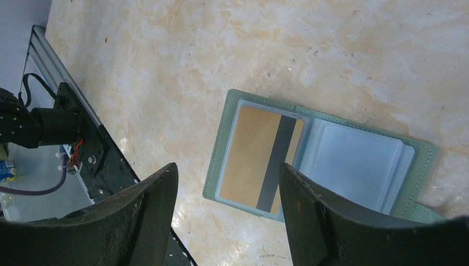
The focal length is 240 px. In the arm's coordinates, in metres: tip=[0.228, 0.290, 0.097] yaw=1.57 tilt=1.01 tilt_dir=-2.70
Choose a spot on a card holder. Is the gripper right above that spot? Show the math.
Card holder: pixel (238, 187)
Where the gripper would land: (272, 159)
Gap right in the picture ~ -0.029 m
Gap up in the picture ~ -0.026 m
Picture right, in the arm's axes = (cos(yaw), sin(yaw)) = (cos(1.57), sin(1.57)) = (0.001, 1.000)
Picture up, in the arm's axes = (-sin(yaw), cos(yaw)) = (-1.000, 0.001)
Move = gap right * picture right + gap up * picture up = -0.029 * (0.001, 1.000) + (-0.026) * (-1.000, 0.001) = (0.026, -0.029) m
Target = tip + move = (0.228, 0.290) + (0.026, -0.029) = (0.254, 0.261) m
Distance to move = sqrt(0.026**2 + (-0.029)**2) = 0.039 m
Lined up (within 0.02 m)? 0.039 >= 0.02, so no
